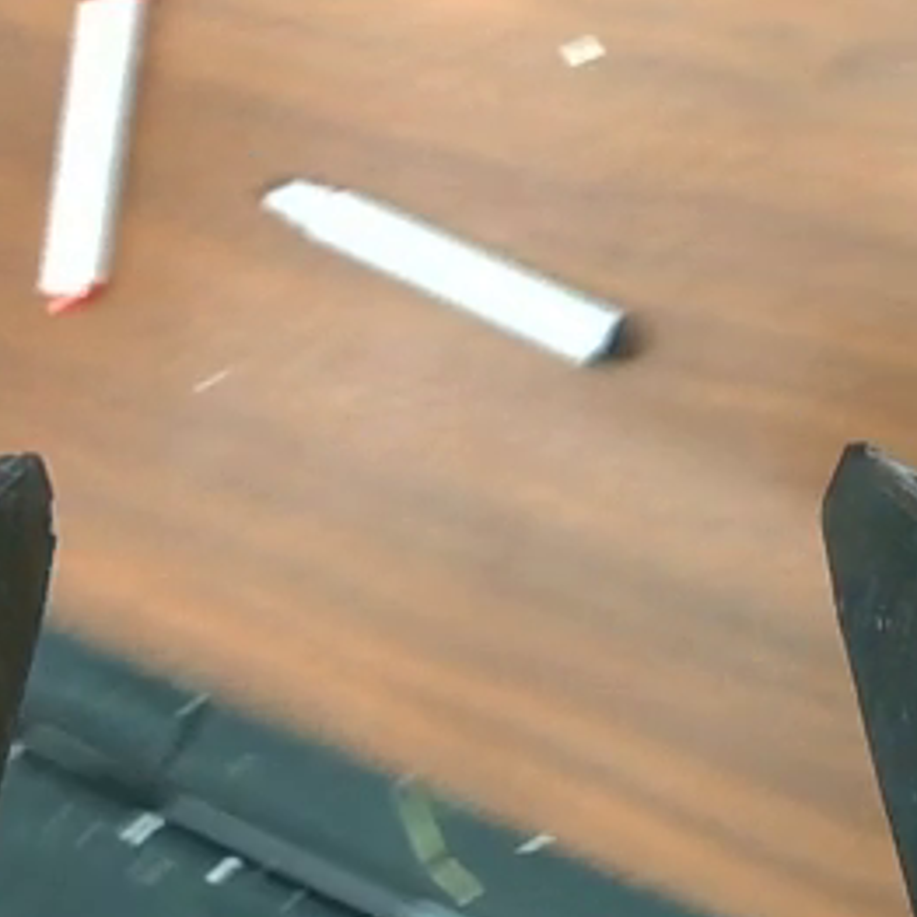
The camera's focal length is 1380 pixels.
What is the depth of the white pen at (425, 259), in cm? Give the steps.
Physical size ≈ 8.5 cm
Endpoints: (271, 190), (629, 350)
Apparent size = √((629 - 271)² + (350 - 190)²) = 392 px
Depth = focal length × physical size / apparent size = 1380 × 8.5 / 392 = 29.9 cm
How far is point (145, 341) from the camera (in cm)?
31.8
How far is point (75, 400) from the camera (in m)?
0.326
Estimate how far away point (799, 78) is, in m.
0.261
